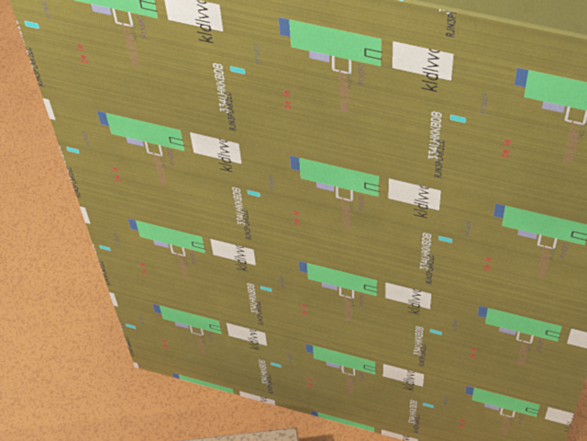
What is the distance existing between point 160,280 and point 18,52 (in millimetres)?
249

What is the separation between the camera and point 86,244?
661 mm

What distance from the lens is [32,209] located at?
0.674 metres

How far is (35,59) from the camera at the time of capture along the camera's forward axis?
42.5 centimetres

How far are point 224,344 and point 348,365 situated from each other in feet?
0.188

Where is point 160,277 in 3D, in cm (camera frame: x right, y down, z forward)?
(-5.4, 2.3, 53.2)

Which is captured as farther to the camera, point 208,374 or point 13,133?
point 13,133

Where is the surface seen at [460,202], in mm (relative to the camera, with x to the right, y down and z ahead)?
(54, -6, 419)

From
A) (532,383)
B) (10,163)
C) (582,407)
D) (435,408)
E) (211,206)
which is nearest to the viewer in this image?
(211,206)

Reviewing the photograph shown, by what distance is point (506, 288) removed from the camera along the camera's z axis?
455 mm

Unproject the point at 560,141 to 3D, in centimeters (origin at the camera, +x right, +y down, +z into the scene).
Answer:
(7.7, -2.3, 37.7)

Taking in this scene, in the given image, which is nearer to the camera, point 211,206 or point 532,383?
point 211,206

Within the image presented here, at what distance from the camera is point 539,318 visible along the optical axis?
46.5 centimetres

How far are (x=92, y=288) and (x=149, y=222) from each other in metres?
0.162

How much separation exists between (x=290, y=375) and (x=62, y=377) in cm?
11.9

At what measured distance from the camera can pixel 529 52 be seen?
349 mm

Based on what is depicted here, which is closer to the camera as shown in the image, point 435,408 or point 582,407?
point 435,408

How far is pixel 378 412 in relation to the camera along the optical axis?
1.901 feet

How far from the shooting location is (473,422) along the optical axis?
55.7 cm

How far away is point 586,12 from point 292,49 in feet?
0.282

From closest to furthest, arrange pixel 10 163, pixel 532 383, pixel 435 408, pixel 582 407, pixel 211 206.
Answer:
1. pixel 211 206
2. pixel 532 383
3. pixel 435 408
4. pixel 582 407
5. pixel 10 163

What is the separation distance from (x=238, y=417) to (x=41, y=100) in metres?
0.219

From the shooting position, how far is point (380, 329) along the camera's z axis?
511mm
